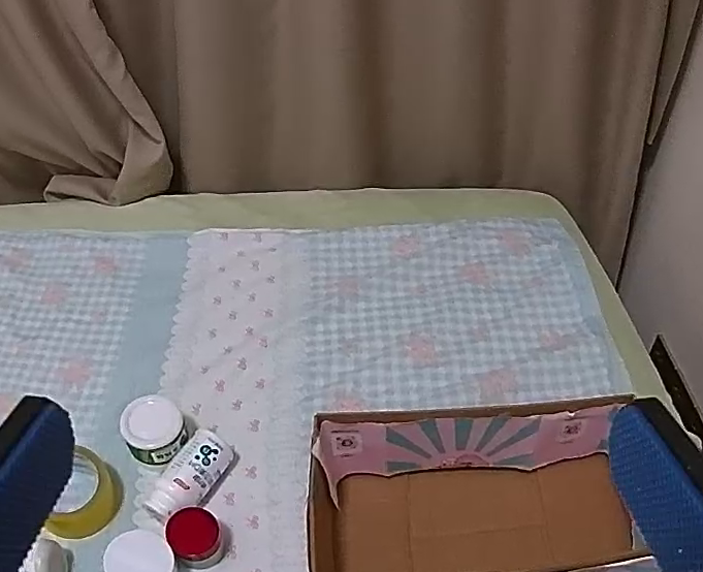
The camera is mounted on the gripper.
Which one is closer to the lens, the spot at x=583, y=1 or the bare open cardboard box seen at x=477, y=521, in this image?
The bare open cardboard box seen at x=477, y=521 is nearer.

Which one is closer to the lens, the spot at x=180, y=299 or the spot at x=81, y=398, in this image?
The spot at x=81, y=398 is nearer.

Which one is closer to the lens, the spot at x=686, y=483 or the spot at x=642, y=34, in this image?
The spot at x=686, y=483 is nearer.

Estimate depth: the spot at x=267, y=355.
Around 29.3 inches.

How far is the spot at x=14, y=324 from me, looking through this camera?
The camera is 30.2 inches from the spot at x=14, y=324.

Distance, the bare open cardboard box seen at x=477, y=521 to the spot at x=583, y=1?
It comes to 27.7 inches.

